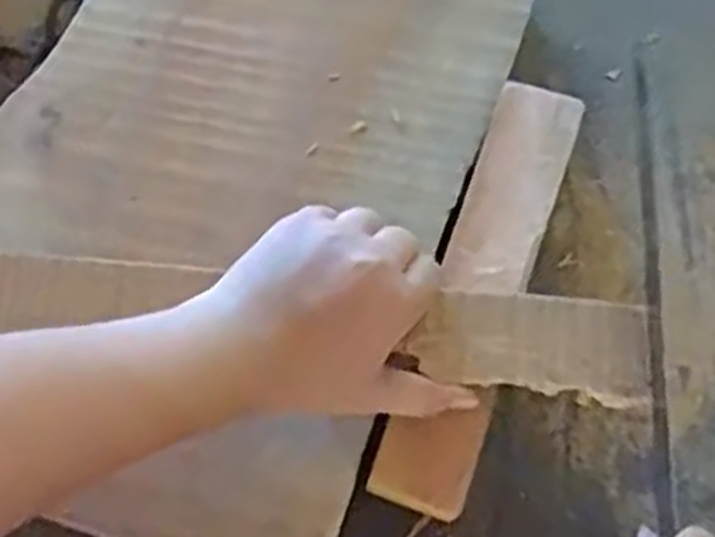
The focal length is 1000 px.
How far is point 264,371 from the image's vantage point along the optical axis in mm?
405

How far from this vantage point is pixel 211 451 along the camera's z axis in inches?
18.32

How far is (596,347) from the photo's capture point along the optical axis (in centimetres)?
46.8

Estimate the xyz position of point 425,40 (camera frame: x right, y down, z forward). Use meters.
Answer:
(0.036, -0.123, 0.542)

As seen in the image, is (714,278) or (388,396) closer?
(388,396)

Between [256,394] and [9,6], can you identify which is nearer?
[256,394]

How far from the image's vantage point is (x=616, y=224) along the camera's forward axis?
544 millimetres

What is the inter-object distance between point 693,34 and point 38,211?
1.246 feet

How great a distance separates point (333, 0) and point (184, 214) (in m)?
0.151

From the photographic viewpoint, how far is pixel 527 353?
0.464 metres

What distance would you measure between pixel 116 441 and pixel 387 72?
27.2 centimetres

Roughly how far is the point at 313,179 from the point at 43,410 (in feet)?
0.759

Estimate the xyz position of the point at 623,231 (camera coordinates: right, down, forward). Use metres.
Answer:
(0.138, -0.020, 0.544)

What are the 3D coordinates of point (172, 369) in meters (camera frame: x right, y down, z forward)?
(-0.066, 0.036, 0.351)

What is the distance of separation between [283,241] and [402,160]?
11.8 cm

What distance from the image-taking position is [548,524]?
0.493m

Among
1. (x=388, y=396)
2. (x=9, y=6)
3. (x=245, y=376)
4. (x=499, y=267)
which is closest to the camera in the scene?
(x=245, y=376)

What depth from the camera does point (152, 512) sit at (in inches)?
18.02

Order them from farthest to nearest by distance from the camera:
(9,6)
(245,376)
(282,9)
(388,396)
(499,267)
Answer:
(9,6) > (282,9) > (499,267) > (388,396) > (245,376)

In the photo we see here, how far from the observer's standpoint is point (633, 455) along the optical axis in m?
0.507

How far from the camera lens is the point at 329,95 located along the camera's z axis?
21.02 inches

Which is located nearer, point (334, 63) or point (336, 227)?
point (336, 227)
